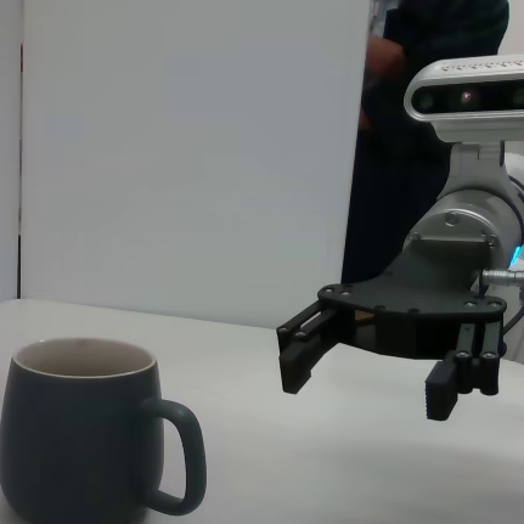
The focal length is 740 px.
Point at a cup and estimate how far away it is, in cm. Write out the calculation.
Position in the image: (80, 441)
Edges: (0, 435), (201, 435)
Size in the image = 201 − 0 = 201 px
Actual size ≈ 11.0 cm
Distance from the camera = focal length × actual size / size in the image = 740 × 11.0 / 201 = 40.5 cm
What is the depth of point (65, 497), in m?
0.383
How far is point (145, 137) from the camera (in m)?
0.855
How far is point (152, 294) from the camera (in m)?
0.892
